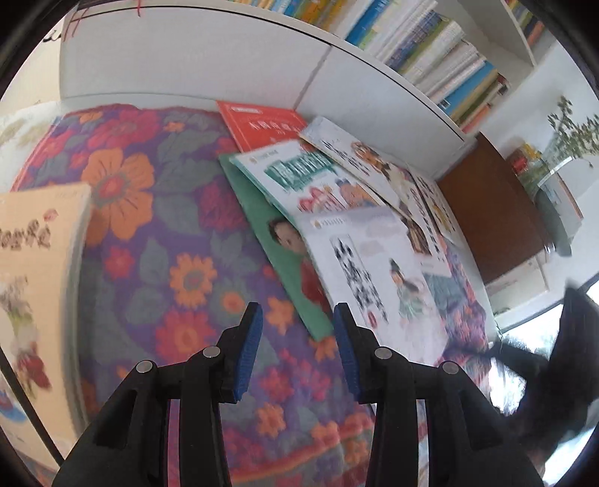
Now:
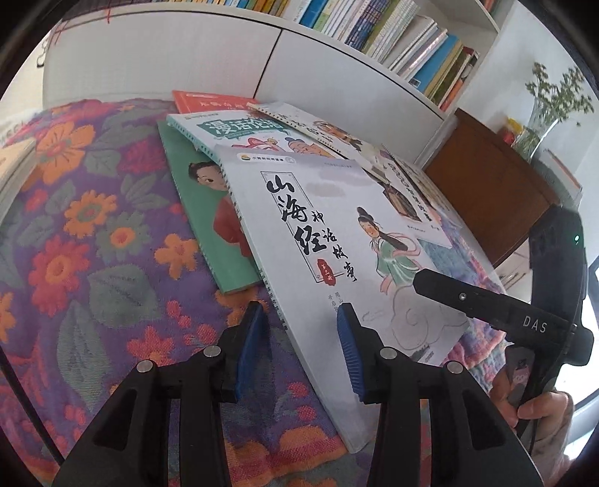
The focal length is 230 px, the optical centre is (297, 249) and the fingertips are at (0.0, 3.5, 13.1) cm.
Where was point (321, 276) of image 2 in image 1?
[370, 323]
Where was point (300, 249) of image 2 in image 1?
[359, 306]
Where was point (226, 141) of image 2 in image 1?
[294, 195]
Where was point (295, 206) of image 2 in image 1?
[354, 270]
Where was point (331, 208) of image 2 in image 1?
[374, 265]
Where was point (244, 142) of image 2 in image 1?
[307, 194]
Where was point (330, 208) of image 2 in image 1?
[374, 266]
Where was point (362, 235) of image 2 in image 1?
[392, 285]
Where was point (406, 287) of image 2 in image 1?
[414, 321]
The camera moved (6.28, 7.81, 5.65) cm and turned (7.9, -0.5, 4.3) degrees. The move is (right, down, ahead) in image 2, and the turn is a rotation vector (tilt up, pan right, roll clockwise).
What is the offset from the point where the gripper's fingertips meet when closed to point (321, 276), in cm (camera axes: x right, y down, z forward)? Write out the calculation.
Match in image 1: (370, 323)
Lens distortion: too large to triangulate
Depth ≈ 14.1 cm
Right of the camera = (x - centre x) * depth / focal length = (321 - 297) * 14.1 / 230 = 1.5 cm
Down from the camera = (y - centre y) * depth / focal length = (276 - 249) * 14.1 / 230 = 1.7 cm
Offset = (right, down, depth) - fingertips = (1.5, 1.7, 14.1) - (0.0, 3.5, 13.1) = (1.5, -1.8, 1.0) cm
If I closed now, would that point be between the fingertips? maybe
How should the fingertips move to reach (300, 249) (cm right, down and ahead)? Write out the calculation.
Match in image 1: (359, 306)
Lens distortion: small
Without the rotation = (359, 306) rotated by (-7.9, 0.5, -4.3) degrees = (369, 336)
Disparity in y = 336 - 249 = 87 px
Pixels from centre = 336 - 249 = 87 px
Depth = (focal length * move down - pixels from centre * move ahead) / disparity = (230 * 7.81 - 87 * 5.65) / 87 = (1796.3 - 491.55) / 87 = 1304.75 / 87 = 15.0 cm
Right of the camera = (x - centre x) * depth / focal length = (300 - 297) * 15.0 / 230 = 0.2 cm
Down from the camera = (y - centre y) * depth / focal length = (249 - 249) * 15.0 / 230 = 0.0 cm
Offset = (right, down, depth) - fingertips = (0.2, 0.0, 15.0) - (0.0, 3.5, 13.1) = (0.2, -3.5, 1.9) cm
If I closed now, would that point be between the fingertips? no
